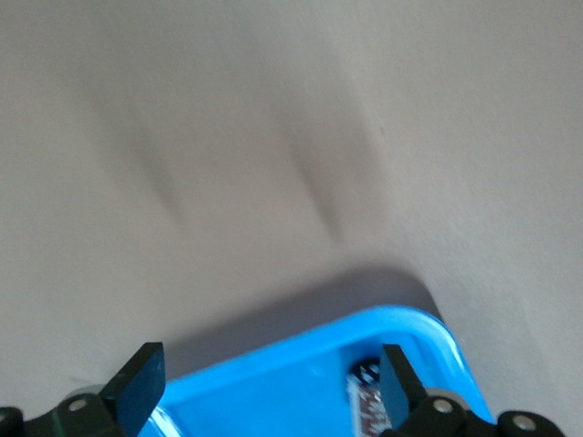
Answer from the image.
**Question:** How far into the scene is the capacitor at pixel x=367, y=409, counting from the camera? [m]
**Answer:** around 0.218 metres

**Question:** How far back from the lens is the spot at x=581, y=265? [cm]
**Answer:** around 20.2 centimetres

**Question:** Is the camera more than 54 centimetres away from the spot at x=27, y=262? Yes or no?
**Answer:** no

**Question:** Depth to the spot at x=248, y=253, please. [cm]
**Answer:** around 23.4 centimetres

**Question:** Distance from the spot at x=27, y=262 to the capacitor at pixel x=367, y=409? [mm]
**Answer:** around 256 millimetres

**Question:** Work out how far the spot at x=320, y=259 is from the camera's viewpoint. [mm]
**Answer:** around 227 millimetres

